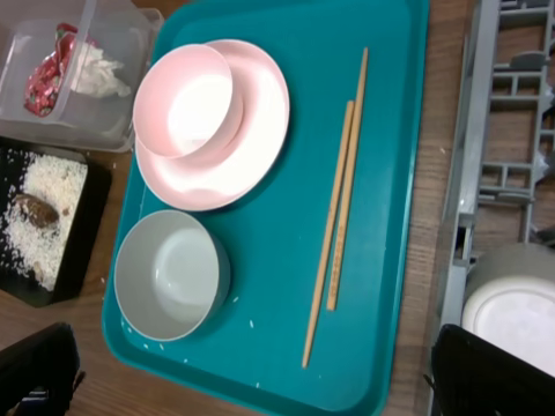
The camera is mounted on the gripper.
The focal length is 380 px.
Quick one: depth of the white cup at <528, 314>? 18.9 cm
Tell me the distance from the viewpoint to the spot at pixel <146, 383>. 38.8 cm
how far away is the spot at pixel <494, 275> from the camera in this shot 20.5 cm
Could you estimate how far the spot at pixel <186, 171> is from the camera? 40.3 cm
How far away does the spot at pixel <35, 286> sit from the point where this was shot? 46.9 cm
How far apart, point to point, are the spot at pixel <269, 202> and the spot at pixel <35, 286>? 34.3 cm
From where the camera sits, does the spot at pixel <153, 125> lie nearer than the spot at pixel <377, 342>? no
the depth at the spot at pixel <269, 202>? 36.8 cm
